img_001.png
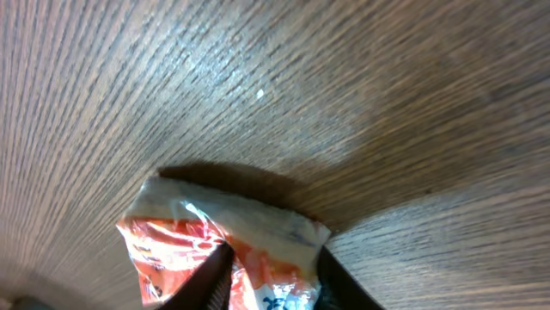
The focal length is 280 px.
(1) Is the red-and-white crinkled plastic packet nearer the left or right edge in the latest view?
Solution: left
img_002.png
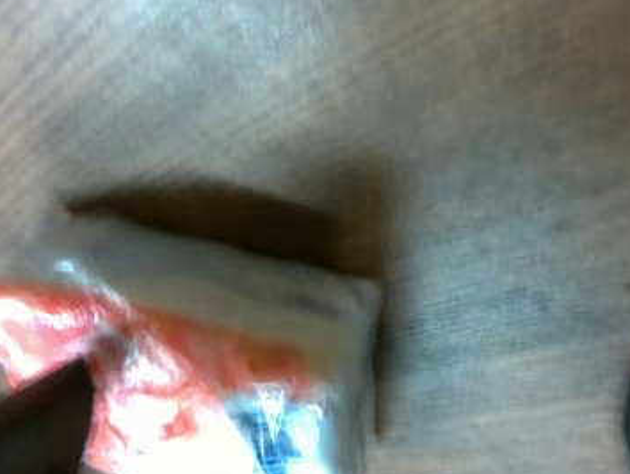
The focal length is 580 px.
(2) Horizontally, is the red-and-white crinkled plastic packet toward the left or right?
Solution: left
